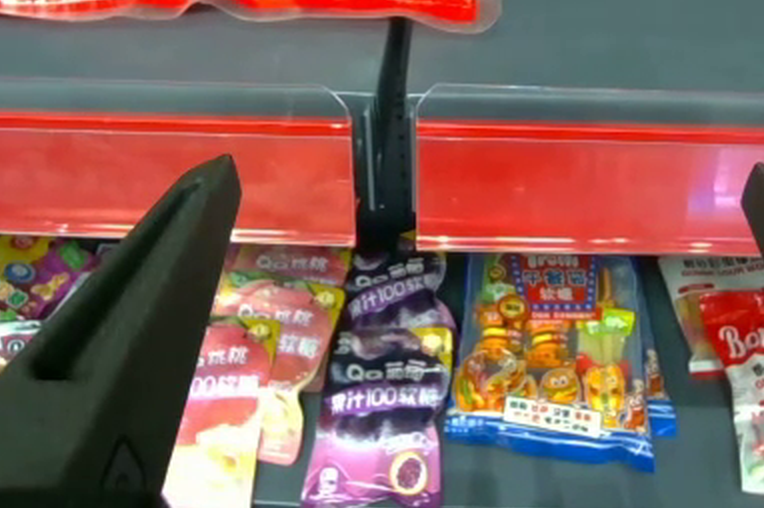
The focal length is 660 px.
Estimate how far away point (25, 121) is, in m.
0.213
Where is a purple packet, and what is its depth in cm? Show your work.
Position in the image: (375, 457)
Opposite edges: (370, 502), (384, 328)
Size in pixels = sqrt((384 - 370)^2 + (502 - 328)^2) = 175 px
Physical size: about 15.3 cm
Distance from the camera = focal length * physical size / size in pixels = 660 * 15.3 / 175 = 57.7 cm
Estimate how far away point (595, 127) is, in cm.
21.6
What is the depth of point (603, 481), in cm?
54.5
